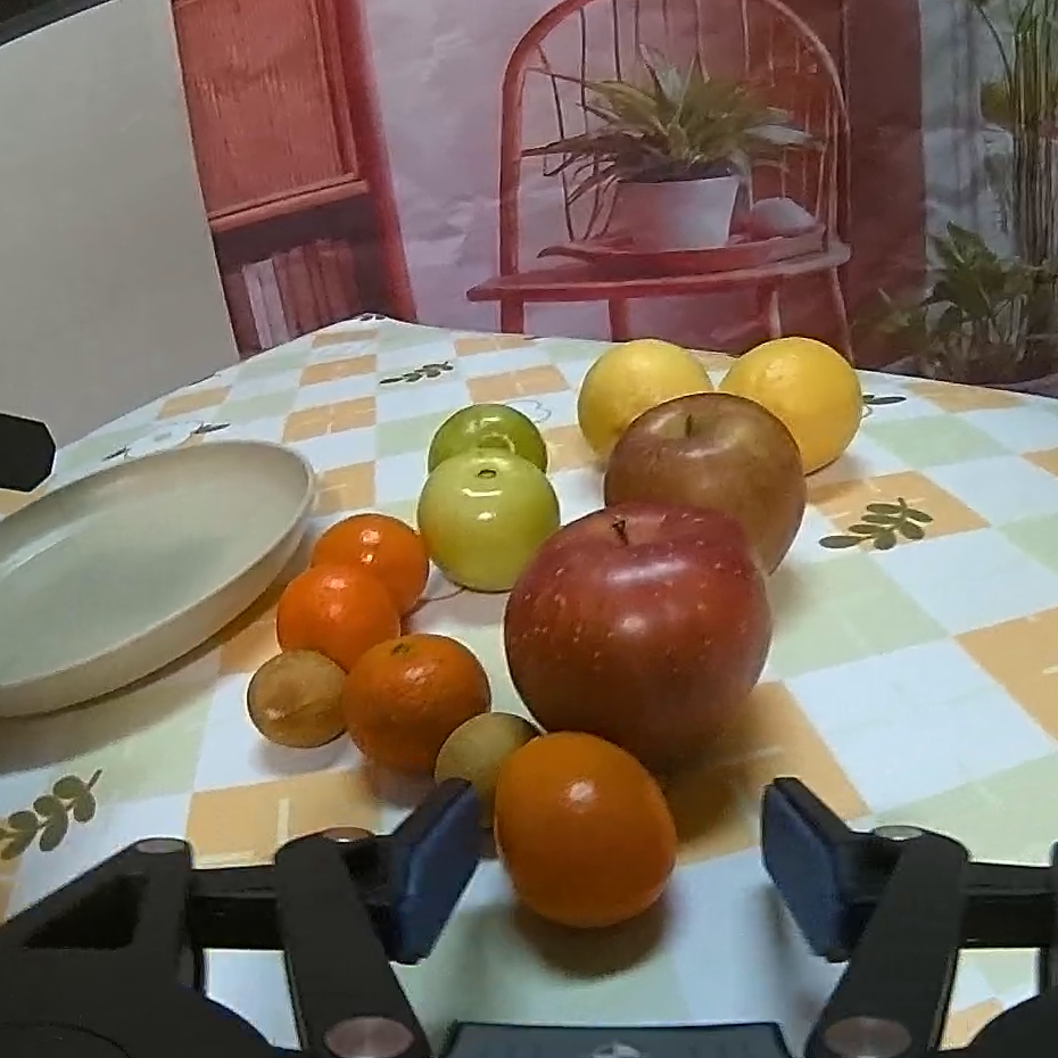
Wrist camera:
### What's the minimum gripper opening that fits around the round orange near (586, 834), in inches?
Roughly 1.3 inches.

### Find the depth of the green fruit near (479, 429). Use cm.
It's roughly 31.2 centimetres from the lens.

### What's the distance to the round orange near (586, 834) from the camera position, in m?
I'd say 0.153 metres.

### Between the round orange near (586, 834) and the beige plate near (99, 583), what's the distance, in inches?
About 10.9 inches apart.

